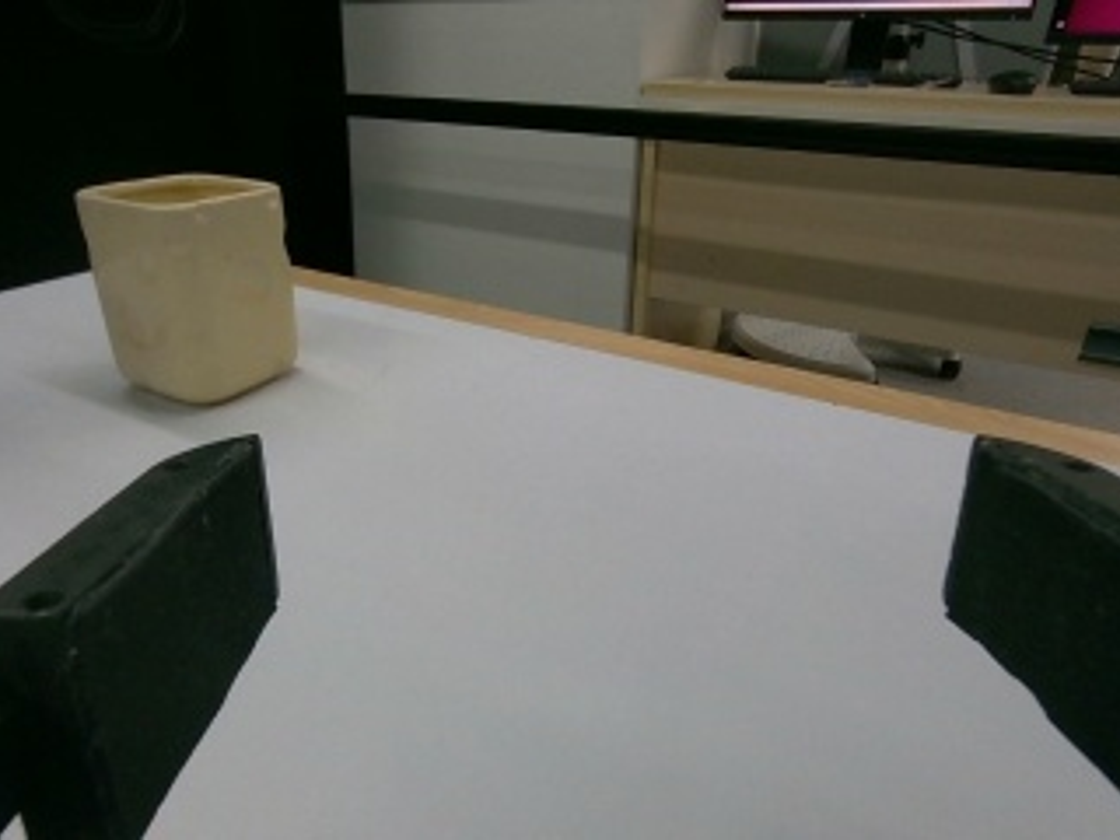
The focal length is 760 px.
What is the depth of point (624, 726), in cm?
22.3
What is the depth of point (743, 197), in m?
1.441
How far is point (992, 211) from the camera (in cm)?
124.2
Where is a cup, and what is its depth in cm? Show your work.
Position in the image: (183, 232)
Endpoints: (100, 300), (287, 276)
Size in the image = √((287 - 100)² + (300 - 276)²) = 189 px
Real size ≈ 9.6 cm
Depth = focal length × real size / size in the image = 760 × 9.6 / 189 = 38.6 cm
